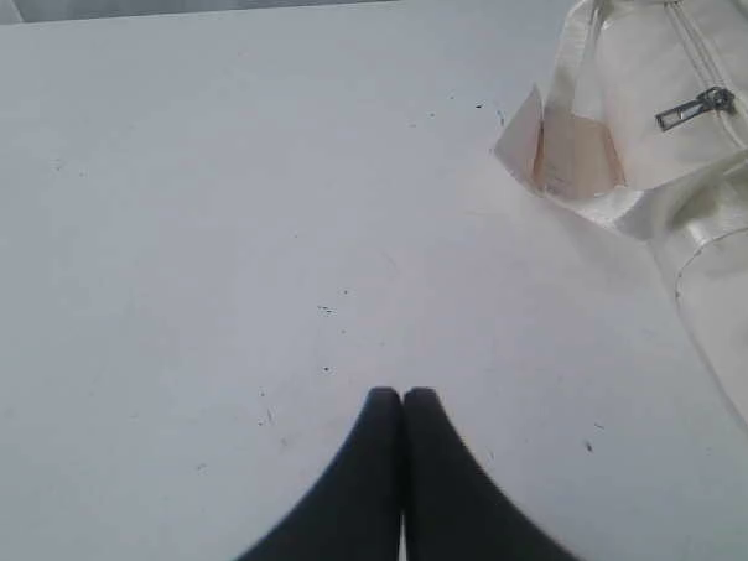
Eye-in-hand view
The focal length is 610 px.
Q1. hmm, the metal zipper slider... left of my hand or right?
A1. Measured against the claw, the metal zipper slider lies right.

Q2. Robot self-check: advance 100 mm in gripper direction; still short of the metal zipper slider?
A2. Yes

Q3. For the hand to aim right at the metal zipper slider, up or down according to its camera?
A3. For the jaws to point directly at the metal zipper slider, the camera frame direction is up.

